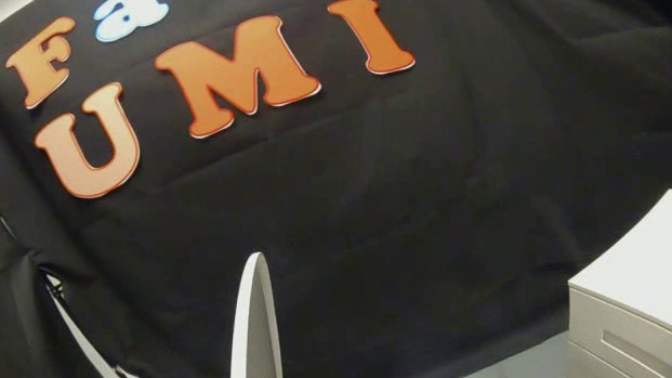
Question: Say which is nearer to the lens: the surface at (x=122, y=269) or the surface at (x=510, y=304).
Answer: The surface at (x=122, y=269).

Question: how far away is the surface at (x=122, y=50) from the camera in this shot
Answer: About 36.5 inches.

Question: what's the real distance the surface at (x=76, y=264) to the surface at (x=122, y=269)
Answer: About 7.9 inches.

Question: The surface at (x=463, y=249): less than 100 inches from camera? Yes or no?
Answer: Yes.

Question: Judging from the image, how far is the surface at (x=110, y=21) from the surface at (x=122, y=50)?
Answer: About 7.0 inches.

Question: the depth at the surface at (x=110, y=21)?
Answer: About 36.3 inches.

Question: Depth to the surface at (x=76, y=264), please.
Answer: About 38.5 inches.

